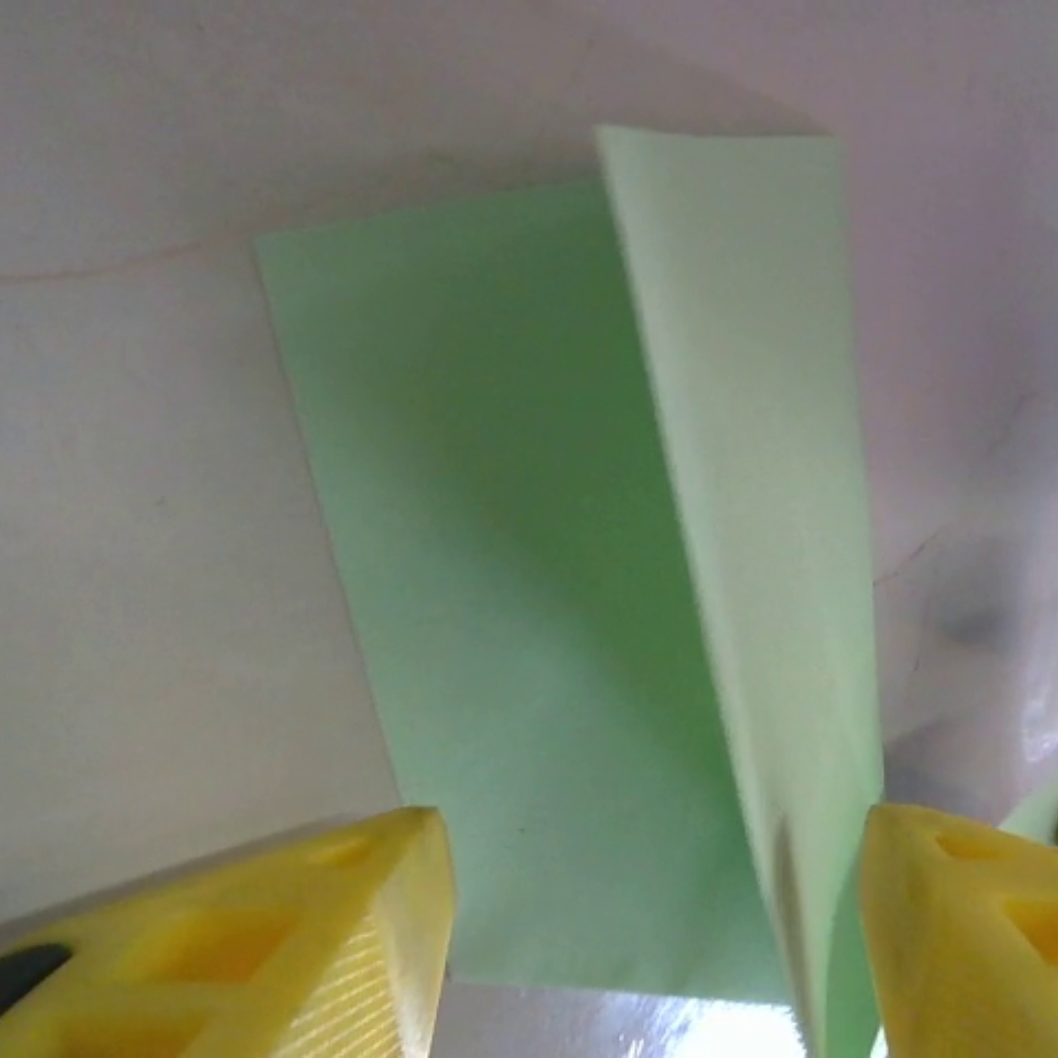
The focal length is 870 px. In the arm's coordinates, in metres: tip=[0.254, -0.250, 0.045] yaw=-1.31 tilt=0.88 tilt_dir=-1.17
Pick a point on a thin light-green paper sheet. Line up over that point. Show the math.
Thin light-green paper sheet: at (602, 530)
Going straight down, the gripper lands at: (478, 751)
Gap right in the image ≈ 0.023 m
Gap up in the image ≈ 0.024 m
Image right, in the arm's axes = (cos(yaw), sin(yaw)) = (cos(-1.31), sin(-1.31)) = (0.258, -0.966)
Image up, in the arm's axes = (-sin(yaw), cos(yaw)) = (0.966, 0.258)
Move = gap right × image right + gap up × image up = 0.023 × (0.258, -0.966) + 0.024 × (0.966, 0.258) = (0.029, -0.016) m
New position = tip + move = (0.254, -0.250) + (0.029, -0.016) = (0.283, -0.266) m
Distance to move = √(0.029² + (-0.016)²) = 0.033 m
Lined up already (within 0.02 m)? 0.033 ≥ 0.02, so no
